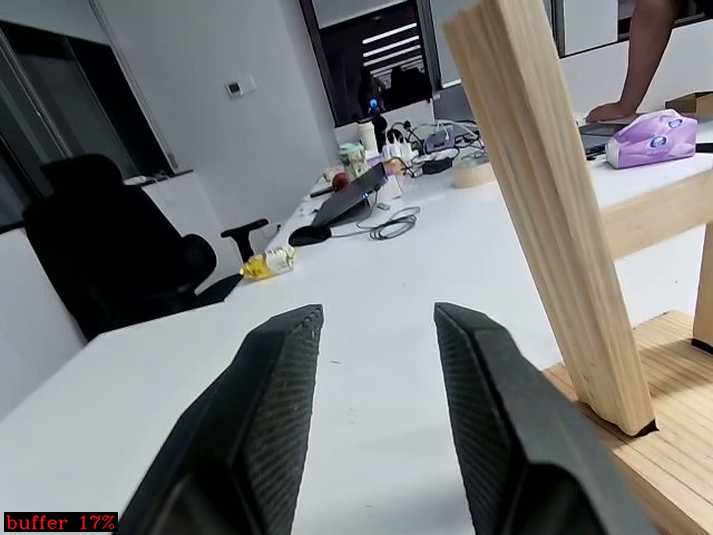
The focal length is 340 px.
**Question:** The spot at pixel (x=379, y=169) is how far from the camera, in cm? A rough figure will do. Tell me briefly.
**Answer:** Around 91cm.

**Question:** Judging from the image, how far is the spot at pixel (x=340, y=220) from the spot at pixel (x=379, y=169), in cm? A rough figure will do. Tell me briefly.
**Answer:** approx 18cm

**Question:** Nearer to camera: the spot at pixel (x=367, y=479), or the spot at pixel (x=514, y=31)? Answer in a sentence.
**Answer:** That would be the spot at pixel (x=514, y=31).

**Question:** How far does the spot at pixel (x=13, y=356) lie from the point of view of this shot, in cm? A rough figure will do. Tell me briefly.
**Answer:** About 98cm.

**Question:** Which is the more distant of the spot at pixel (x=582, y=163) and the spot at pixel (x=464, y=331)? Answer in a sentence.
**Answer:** The spot at pixel (x=582, y=163) is further.

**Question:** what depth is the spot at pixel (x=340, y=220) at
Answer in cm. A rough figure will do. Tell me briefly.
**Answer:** Approximately 86cm.

